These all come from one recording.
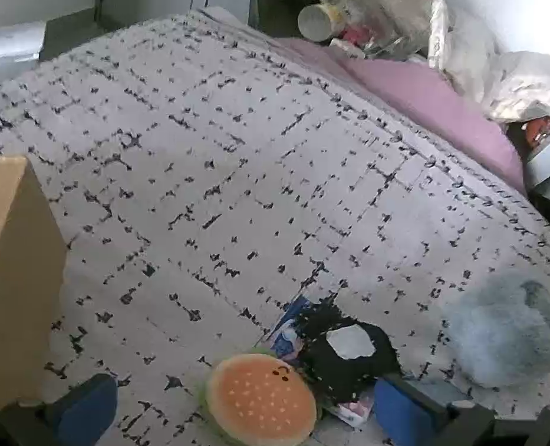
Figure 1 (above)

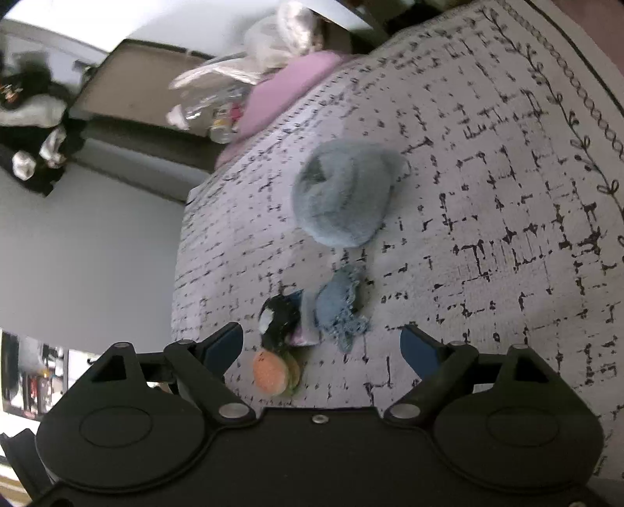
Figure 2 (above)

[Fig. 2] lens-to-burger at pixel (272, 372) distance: 25 centimetres
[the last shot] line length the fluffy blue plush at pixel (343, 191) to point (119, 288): 138 centimetres
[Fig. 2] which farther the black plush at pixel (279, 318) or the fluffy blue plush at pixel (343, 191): The black plush
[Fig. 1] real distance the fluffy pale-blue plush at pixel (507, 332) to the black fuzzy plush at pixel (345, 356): 11 centimetres
